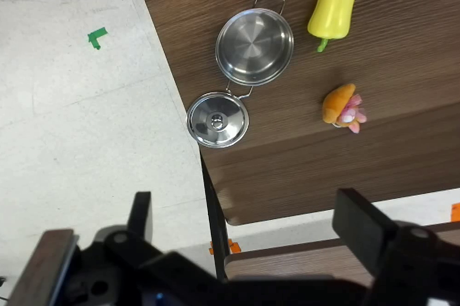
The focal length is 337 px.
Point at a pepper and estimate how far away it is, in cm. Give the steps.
Location: (330, 18)
Edge pixels: (309, 21), (349, 28)
Size in the image = sqrt((349 - 309)^2 + (28 - 21)^2) = 41 px
Real size: about 5.0 cm
Depth = focal length * real size / size in the image = 337 * 5.0 / 41 = 41.1 cm
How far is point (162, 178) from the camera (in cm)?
156.4
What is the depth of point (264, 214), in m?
0.666
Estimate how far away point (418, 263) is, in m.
0.093
